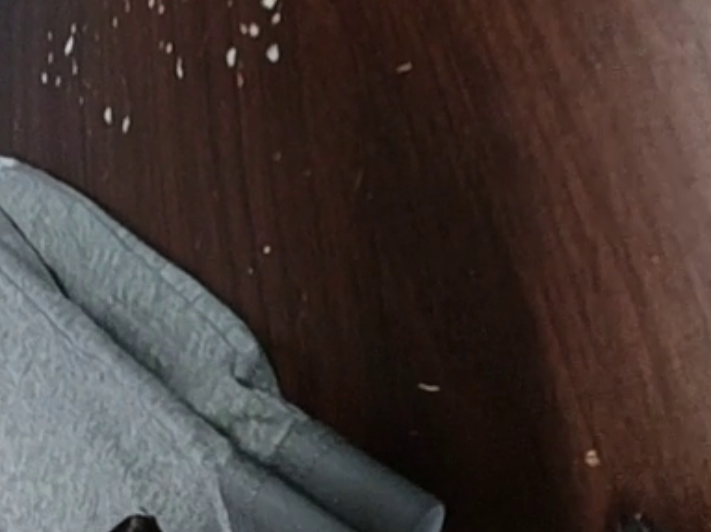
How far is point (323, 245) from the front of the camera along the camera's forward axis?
0.431 feet

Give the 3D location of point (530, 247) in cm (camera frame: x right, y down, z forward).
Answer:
(3.2, -0.3, 11.0)

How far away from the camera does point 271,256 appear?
138 mm

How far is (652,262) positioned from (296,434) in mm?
76

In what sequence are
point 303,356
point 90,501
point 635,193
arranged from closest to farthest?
1. point 635,193
2. point 303,356
3. point 90,501

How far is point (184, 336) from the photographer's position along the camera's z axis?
142mm

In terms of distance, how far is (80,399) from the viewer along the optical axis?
0.155 metres

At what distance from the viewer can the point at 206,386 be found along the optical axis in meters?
0.137

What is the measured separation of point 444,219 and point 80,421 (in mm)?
111

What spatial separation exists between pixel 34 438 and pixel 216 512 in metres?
0.075

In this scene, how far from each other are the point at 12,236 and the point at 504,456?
0.152 metres

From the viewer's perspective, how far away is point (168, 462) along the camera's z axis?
5.41 inches

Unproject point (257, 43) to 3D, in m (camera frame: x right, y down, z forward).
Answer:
(-0.024, -0.054, 0.145)

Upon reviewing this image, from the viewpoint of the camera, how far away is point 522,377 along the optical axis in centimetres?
10.9

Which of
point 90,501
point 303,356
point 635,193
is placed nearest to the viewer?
point 635,193

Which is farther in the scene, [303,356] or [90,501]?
[90,501]

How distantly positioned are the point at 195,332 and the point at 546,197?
83 millimetres

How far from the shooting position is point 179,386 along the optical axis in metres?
0.141

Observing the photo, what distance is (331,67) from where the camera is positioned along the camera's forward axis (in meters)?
0.133

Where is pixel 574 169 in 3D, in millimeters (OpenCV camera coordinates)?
(39, -17, 107)

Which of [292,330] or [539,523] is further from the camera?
[292,330]

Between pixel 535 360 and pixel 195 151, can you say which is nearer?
pixel 535 360

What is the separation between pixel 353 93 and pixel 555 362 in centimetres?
6.9
